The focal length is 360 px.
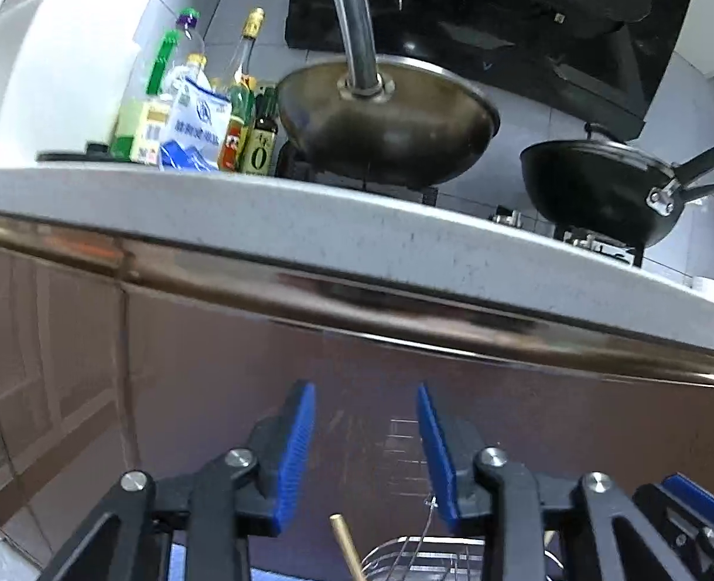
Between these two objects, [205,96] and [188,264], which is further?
[205,96]

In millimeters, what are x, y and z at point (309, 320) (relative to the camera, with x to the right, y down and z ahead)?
(-28, 18, 213)

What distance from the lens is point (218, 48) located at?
2.265 ft

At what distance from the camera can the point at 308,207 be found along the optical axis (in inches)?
7.68

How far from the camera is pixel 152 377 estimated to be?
0.227 metres

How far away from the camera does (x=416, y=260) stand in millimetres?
198

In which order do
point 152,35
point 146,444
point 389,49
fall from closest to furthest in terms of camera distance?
point 146,444
point 152,35
point 389,49

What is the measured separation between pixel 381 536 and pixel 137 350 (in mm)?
242

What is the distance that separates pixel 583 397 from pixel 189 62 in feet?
2.314

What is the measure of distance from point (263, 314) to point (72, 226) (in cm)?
17.1

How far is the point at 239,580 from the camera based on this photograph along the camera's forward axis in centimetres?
4.6

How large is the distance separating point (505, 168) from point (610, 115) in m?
0.325

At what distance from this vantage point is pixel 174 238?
20.2cm

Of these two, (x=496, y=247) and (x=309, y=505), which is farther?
(x=309, y=505)

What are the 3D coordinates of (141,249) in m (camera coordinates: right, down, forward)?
(-0.145, -0.028, 0.210)

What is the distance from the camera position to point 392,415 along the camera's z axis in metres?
0.224

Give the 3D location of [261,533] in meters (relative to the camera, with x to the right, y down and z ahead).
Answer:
(-0.022, 0.055, 0.066)

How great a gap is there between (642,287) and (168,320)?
0.329m

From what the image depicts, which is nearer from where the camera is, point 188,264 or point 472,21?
point 188,264

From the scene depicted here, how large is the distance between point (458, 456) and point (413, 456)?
0.164 meters

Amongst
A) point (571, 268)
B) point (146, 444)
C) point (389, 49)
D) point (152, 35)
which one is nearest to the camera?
point (571, 268)

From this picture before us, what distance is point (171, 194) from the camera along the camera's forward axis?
196 millimetres

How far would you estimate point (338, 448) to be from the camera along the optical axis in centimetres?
23.1
